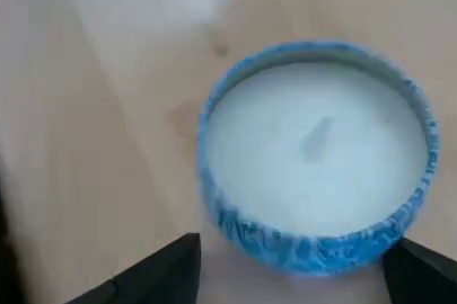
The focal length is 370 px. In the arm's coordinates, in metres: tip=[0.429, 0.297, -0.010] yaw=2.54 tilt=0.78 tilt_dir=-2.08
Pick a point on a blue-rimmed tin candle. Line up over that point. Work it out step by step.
Blue-rimmed tin candle: at (318, 155)
Going straight down, the gripper lands at: (297, 251)
Gap right in the image ≈ 0.006 m
Gap up in the image ≈ 0.019 m
Image right, in the arm's axes = (cos(yaw), sin(yaw)) = (cos(2.54), sin(2.54)) = (-0.824, 0.566)
Image up, in the arm's axes = (-sin(yaw), cos(yaw)) = (-0.566, -0.824)
Move = gap right × image right + gap up × image up = 0.006 × (-0.824, 0.566) + 0.019 × (-0.566, -0.824) = (-0.016, -0.012) m
New position = tip + move = (0.429, 0.297) + (-0.016, -0.012) = (0.413, 0.285) m
Length of the move = √((-0.016)² + (-0.012)²) = 0.02000 m
Lined up before the move (within 0.02 m)? 0.02000 ≥ 0.02, so no
